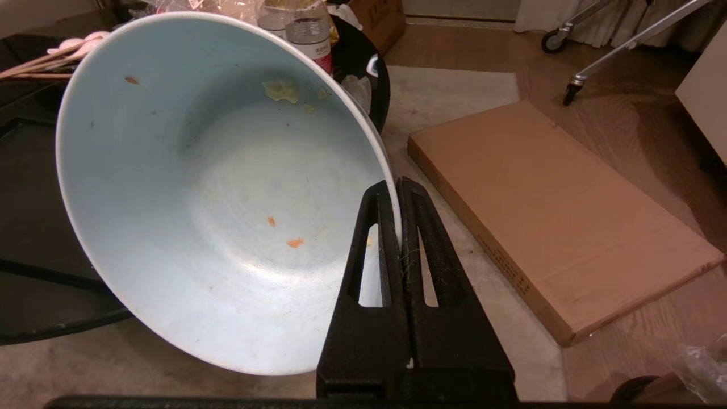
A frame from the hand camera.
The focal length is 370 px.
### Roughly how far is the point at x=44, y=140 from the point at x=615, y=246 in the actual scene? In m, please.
The vector from the point at x=44, y=140 to the point at x=615, y=246 has a length of 1.144 m.

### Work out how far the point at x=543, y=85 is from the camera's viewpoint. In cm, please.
In this image, the depth of the point at x=543, y=85 is roughly 146.6 cm.

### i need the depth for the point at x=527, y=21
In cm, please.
From the viewpoint of this photo, the point at x=527, y=21 is 169.8 cm away.

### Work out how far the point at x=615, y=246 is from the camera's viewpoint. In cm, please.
Along the camera's viewing axis, the point at x=615, y=246 is 84.6 cm out.

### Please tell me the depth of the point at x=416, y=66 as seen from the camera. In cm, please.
Relative to the camera, the point at x=416, y=66 sits at a depth of 158.6 cm.

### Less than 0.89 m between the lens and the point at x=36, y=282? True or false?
True.

